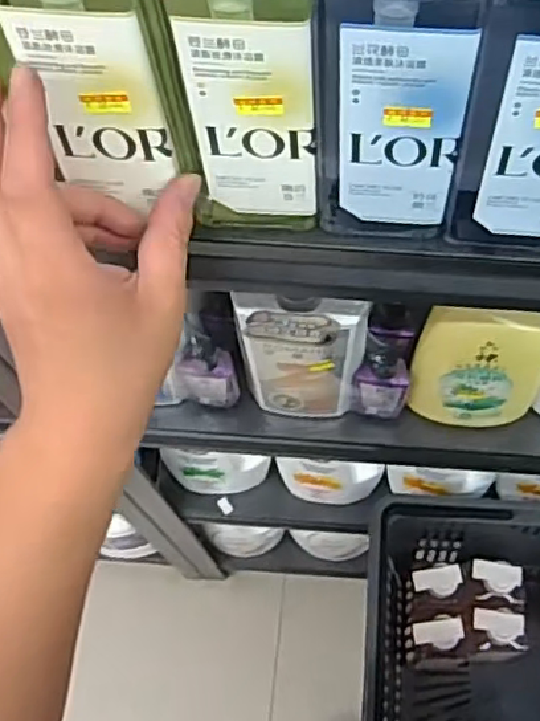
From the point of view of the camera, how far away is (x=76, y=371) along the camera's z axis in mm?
361

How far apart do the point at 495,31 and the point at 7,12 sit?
19.3 centimetres

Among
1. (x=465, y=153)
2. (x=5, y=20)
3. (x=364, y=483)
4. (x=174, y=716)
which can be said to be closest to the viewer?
(x=5, y=20)

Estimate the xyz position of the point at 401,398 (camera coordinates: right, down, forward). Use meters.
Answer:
(0.121, 0.033, 0.701)

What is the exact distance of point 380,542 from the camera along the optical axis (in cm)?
90.7

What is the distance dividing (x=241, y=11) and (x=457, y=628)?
2.543 feet

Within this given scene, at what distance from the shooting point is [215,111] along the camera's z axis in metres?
0.334

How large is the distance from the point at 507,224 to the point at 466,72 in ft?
0.352

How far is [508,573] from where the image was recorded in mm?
915

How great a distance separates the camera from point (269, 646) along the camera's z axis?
1523mm

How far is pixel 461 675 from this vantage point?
1.059m

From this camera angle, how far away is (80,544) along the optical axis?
0.382m

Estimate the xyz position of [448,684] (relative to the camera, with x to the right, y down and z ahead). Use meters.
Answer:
(0.237, 0.418, 1.056)

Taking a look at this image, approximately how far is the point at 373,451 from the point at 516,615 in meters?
0.288

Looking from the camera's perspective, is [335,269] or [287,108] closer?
[287,108]

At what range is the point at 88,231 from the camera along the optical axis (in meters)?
0.401

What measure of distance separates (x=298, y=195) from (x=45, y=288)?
132 millimetres

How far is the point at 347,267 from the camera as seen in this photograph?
0.435m

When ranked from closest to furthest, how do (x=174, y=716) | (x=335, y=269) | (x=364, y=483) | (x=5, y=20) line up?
1. (x=5, y=20)
2. (x=335, y=269)
3. (x=364, y=483)
4. (x=174, y=716)

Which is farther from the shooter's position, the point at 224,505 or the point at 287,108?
the point at 224,505

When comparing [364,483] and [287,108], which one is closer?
[287,108]

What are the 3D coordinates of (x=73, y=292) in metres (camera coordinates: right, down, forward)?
(-0.084, -0.031, 0.339)

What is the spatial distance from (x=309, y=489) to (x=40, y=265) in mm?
737
